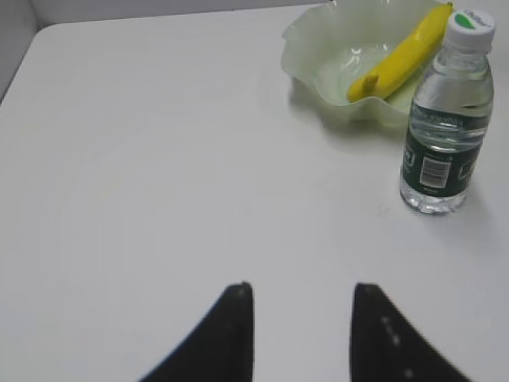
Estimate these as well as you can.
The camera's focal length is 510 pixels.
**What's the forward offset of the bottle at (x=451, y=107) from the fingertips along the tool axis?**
Only counting the approach direction, the bottle at (x=451, y=107) is forward of the fingertip plane by 25.9 cm.

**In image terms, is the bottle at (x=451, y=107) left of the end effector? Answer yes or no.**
no

